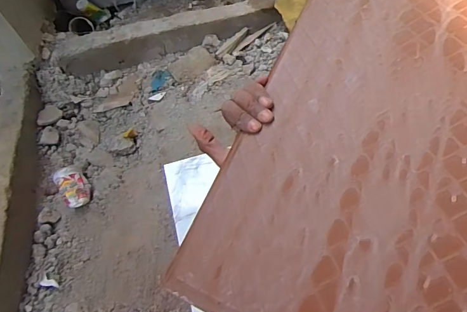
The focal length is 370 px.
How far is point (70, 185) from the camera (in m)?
0.886
